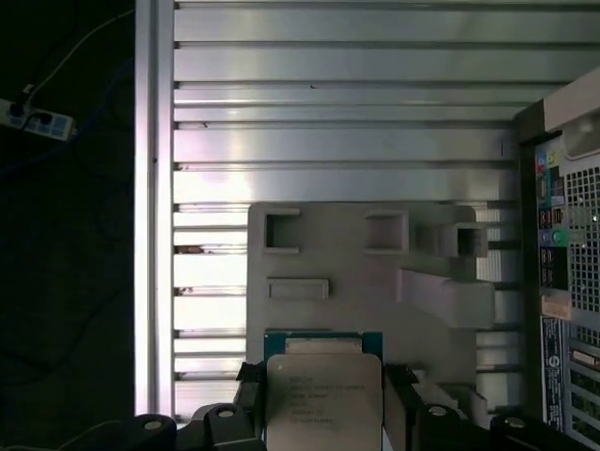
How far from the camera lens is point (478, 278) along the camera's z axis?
39.0 centimetres

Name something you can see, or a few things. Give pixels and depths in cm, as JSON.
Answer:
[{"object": "slatted table", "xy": [341, 77], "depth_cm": 39.4}, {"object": "cpu", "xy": [323, 404], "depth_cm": 14.2}]

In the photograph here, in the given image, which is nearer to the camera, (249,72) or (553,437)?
(553,437)

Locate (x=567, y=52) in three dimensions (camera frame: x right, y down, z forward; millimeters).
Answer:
(268, -173, 400)

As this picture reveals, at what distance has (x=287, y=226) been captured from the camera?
38.1 cm

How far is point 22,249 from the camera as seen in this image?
3.843 feet

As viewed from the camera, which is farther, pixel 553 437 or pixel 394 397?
pixel 394 397

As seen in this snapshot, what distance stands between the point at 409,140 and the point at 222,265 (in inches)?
8.54

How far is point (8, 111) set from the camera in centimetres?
117.2

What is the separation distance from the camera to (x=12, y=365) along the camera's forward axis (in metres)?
1.162

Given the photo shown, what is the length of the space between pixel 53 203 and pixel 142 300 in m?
0.997

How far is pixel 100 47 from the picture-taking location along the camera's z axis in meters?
1.214

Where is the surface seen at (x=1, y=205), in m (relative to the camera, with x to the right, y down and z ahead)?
(-0.875, -0.060, 1.172)

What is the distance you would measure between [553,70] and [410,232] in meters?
0.220

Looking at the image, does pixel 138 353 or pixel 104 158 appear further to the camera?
pixel 104 158

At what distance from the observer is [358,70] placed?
0.395 metres

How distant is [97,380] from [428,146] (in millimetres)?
1183

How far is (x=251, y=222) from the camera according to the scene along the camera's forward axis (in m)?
0.379
